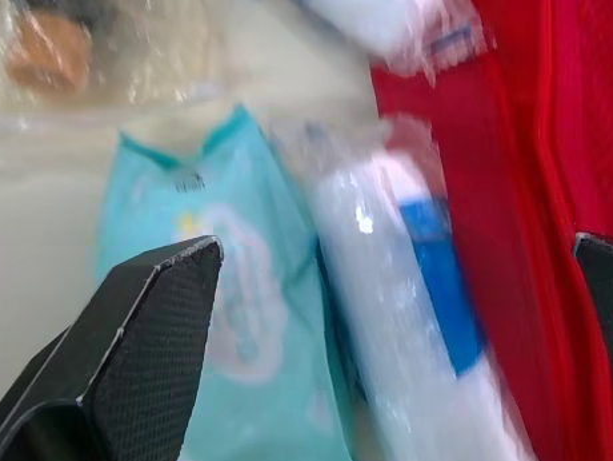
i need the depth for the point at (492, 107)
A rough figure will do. 15 centimetres
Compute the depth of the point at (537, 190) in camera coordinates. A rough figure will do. 14 centimetres
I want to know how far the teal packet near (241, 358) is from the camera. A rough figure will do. 12 centimetres
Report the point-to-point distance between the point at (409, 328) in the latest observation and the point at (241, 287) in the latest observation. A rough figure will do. 4 centimetres
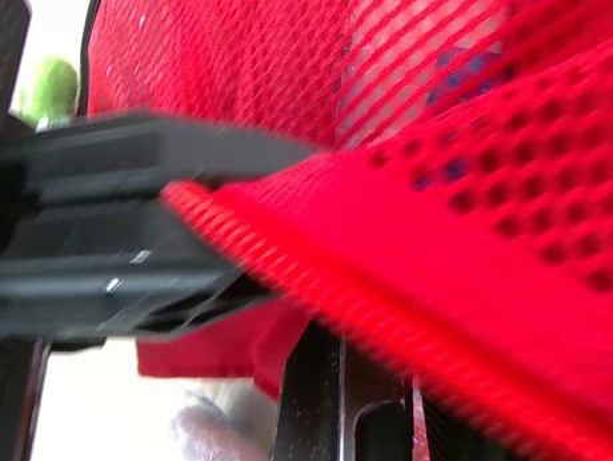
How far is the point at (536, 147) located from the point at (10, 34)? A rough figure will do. 10 centimetres
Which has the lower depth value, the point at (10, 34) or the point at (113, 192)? the point at (113, 192)
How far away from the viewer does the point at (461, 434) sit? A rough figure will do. 6 centimetres
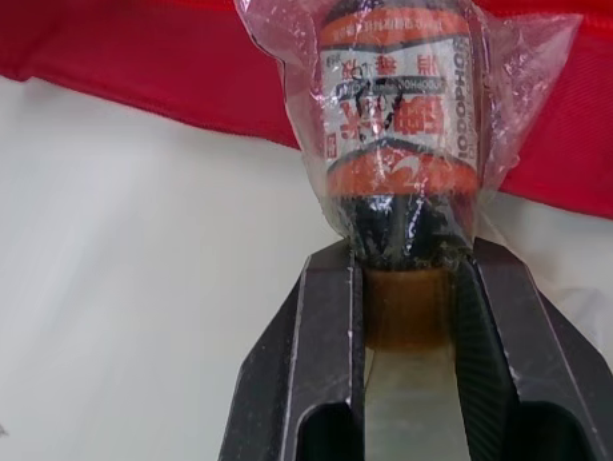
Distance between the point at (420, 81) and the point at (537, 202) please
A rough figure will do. 4 centimetres
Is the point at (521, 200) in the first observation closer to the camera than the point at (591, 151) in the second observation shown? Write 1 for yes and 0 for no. 0
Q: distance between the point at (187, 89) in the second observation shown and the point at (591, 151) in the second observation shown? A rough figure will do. 14 centimetres
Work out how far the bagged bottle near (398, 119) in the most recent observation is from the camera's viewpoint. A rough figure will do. 8 centimetres
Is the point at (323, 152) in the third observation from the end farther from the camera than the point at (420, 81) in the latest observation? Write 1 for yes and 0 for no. 1
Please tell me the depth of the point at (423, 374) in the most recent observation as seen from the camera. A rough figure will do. 9 centimetres
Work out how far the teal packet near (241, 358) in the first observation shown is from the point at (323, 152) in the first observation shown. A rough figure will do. 6 centimetres
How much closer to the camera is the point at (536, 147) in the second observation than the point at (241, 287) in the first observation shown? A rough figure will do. 6 centimetres
